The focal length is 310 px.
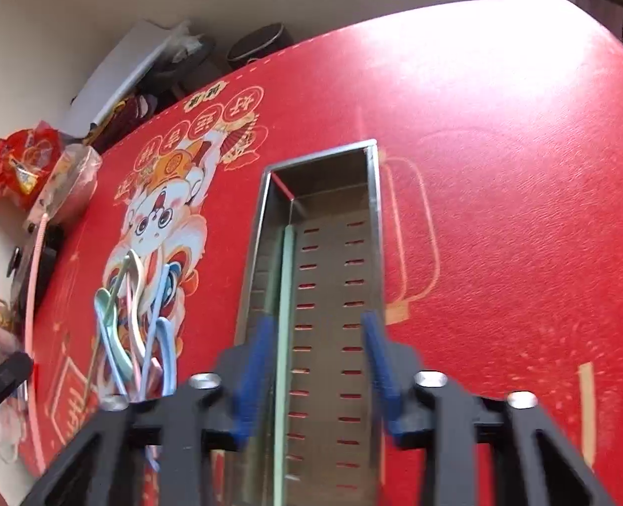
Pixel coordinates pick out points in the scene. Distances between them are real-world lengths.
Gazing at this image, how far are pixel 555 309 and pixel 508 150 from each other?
135mm

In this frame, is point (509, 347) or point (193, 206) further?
point (193, 206)

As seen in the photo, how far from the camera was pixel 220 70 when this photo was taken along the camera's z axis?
1064 millimetres

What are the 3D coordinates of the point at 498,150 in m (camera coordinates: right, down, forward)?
(0.154, -0.084, 0.211)

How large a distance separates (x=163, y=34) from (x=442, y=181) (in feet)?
4.162

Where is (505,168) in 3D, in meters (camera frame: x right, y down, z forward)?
(0.152, -0.066, 0.202)

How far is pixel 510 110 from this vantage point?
0.220 meters

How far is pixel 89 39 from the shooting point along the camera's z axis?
2.686 ft

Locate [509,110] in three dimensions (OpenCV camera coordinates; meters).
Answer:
(0.183, -0.131, 0.220)

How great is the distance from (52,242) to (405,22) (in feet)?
2.665

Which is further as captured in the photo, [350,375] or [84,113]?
[84,113]

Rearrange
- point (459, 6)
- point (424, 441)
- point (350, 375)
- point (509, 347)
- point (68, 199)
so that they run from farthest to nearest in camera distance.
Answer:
point (68, 199), point (459, 6), point (350, 375), point (509, 347), point (424, 441)

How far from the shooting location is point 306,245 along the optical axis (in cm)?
24.7

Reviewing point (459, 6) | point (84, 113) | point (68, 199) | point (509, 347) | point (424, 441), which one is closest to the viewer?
point (424, 441)

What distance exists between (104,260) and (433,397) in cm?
48.0

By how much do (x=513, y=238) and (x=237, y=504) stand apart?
0.255m

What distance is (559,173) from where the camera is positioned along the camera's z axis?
178mm

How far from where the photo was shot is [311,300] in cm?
22.4

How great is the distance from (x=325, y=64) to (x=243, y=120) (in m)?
0.140

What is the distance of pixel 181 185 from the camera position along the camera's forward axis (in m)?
0.377

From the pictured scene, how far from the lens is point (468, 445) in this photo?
0.172ft

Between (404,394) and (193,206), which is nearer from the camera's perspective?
(404,394)

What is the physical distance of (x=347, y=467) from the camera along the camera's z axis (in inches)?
6.33
